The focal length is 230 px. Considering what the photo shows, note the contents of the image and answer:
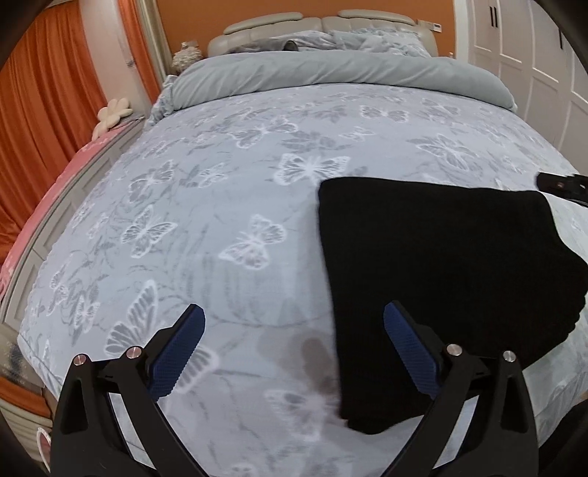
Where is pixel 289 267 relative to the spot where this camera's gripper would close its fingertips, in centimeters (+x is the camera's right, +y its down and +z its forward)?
(-0.3, -0.6, 9.6)

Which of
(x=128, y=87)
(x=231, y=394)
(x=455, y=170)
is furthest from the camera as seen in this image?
(x=128, y=87)

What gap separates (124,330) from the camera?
0.20 m

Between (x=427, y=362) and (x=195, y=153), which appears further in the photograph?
(x=195, y=153)

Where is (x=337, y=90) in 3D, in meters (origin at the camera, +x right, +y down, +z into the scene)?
(0.156, -0.508, 0.646)

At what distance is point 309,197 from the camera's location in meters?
0.29

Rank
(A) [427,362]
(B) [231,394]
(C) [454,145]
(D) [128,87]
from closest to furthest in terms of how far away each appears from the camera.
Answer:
(A) [427,362] < (B) [231,394] < (C) [454,145] < (D) [128,87]

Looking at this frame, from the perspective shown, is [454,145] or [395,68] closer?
[454,145]

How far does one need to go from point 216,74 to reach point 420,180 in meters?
0.98

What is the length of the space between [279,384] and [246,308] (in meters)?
0.08

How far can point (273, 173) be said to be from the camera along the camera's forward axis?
341 mm

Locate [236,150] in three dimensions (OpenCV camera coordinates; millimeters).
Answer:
(-112, -178, 422)

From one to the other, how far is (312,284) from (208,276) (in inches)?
4.47

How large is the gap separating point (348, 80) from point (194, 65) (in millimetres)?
814

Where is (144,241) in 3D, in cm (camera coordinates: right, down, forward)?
(-22.3, 0.4, 29.0)

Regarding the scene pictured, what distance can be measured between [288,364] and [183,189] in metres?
0.33

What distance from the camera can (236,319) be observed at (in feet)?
0.65

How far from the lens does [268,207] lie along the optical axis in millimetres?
291

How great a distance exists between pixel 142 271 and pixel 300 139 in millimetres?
355

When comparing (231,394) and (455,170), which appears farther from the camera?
(455,170)

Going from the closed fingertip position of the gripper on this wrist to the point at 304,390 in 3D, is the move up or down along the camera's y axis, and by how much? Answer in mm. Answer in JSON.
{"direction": "down", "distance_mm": 84}

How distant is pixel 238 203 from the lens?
0.31 metres

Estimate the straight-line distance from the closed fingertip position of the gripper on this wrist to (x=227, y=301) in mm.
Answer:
105

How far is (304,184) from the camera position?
31.1 centimetres

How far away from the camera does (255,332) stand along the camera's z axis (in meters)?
0.19

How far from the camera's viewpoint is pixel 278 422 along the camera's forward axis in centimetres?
13.1

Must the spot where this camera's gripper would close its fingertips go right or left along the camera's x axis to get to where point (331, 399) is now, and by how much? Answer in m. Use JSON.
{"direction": "right", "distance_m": 0.030}
